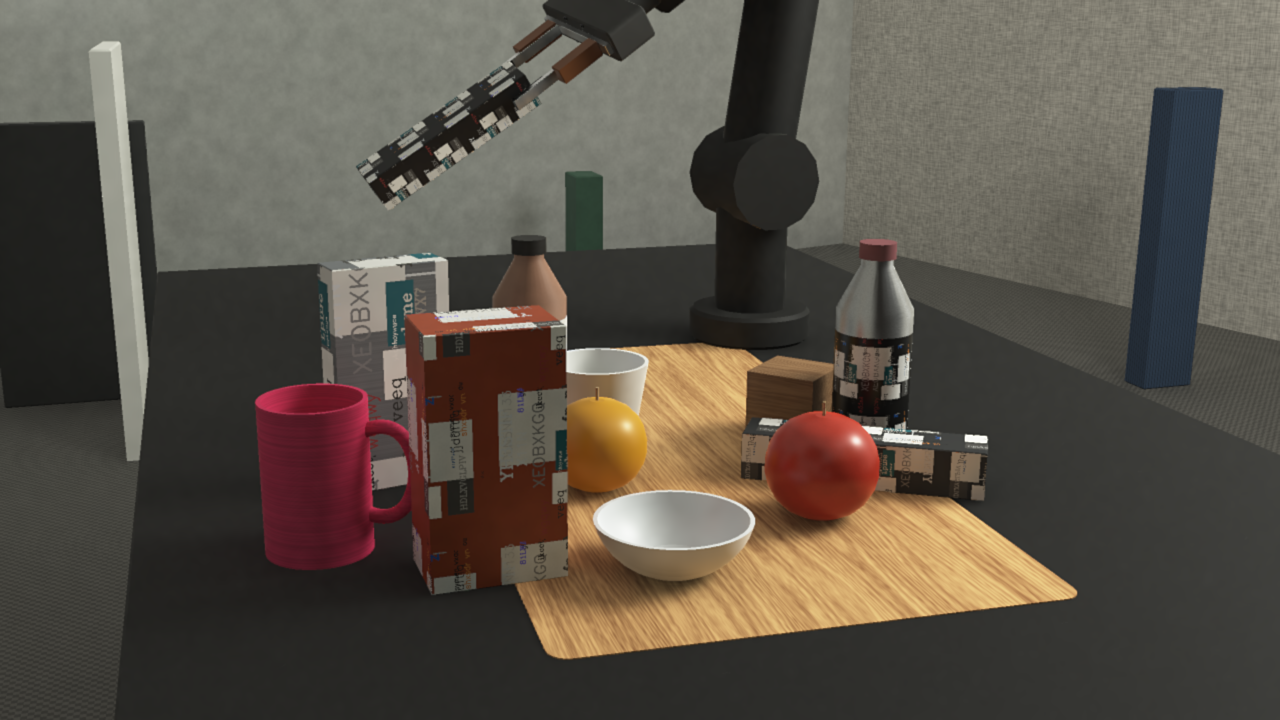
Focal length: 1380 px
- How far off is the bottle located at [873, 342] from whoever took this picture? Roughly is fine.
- 110 centimetres.
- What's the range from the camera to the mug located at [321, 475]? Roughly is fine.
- 91 centimetres.
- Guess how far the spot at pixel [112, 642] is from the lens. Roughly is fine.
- 227 centimetres.
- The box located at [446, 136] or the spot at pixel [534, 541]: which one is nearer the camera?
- The spot at pixel [534, 541].
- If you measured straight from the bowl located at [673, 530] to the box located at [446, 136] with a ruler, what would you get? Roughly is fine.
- 55 centimetres.
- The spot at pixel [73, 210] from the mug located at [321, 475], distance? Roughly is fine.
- 286 centimetres.
